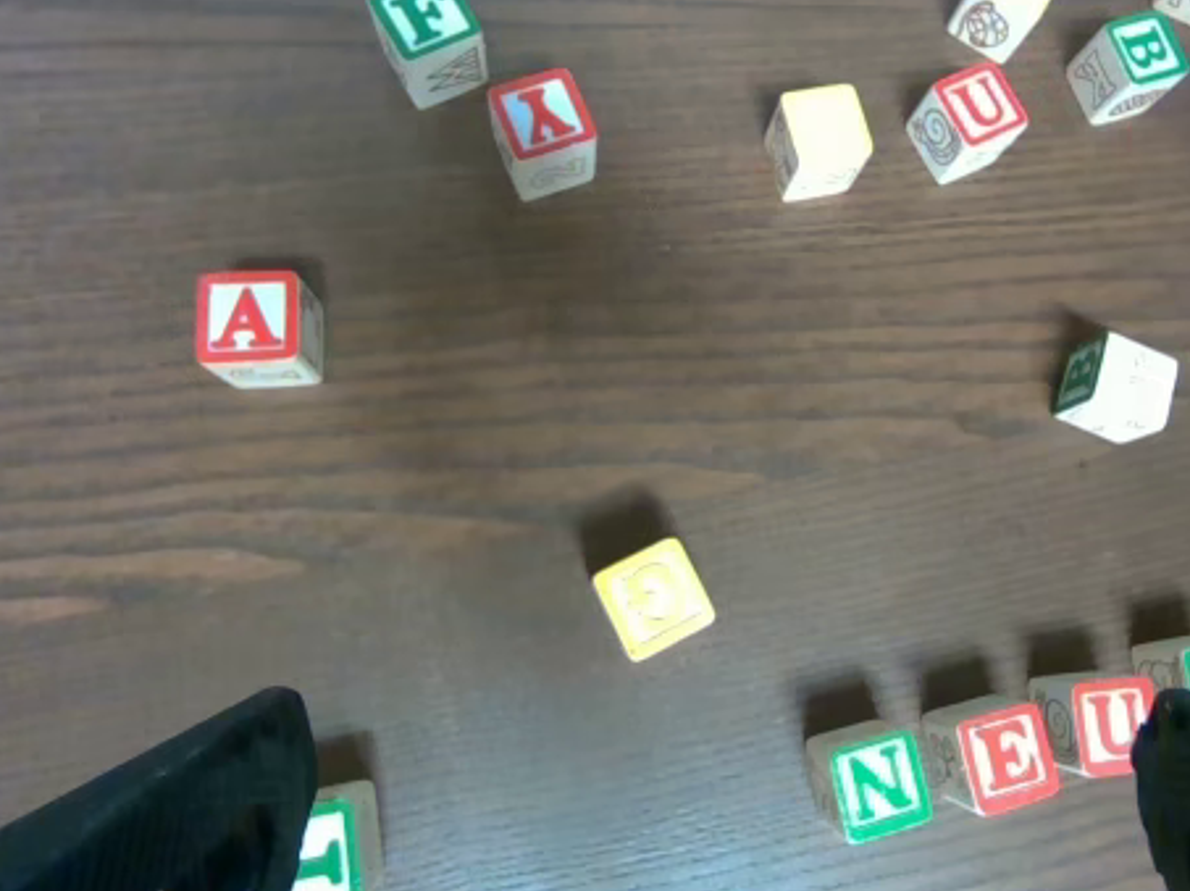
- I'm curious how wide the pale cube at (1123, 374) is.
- 3.8 cm
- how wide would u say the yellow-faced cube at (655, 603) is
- 3.1 cm
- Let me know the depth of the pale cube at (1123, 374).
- 31.5 cm
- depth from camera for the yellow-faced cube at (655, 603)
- 27.1 cm
